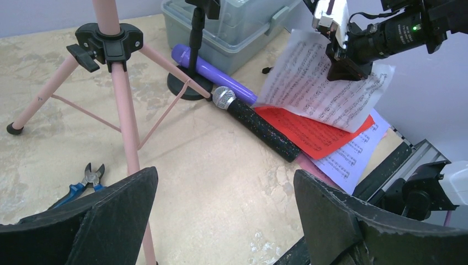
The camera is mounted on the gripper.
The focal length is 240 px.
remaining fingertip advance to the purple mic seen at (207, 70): 400 mm.
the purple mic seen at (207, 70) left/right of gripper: Left.
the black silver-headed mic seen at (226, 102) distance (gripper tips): 393 mm.
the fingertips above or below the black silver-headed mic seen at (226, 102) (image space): Below.
